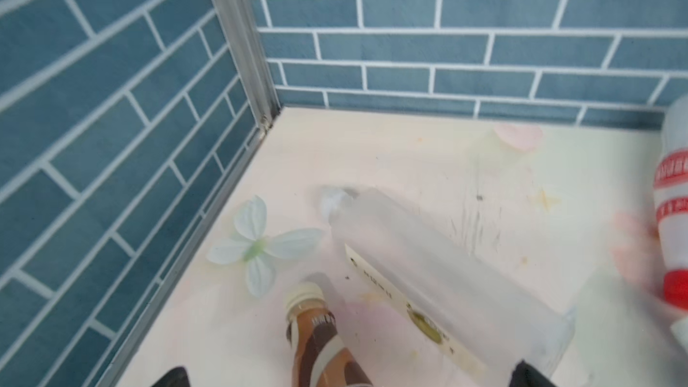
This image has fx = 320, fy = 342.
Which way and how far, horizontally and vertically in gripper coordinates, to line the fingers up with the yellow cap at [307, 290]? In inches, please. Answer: left by 1.4 / down by 4.1
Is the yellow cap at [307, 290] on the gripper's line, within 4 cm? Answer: No
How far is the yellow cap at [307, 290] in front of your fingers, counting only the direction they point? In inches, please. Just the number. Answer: 5.5
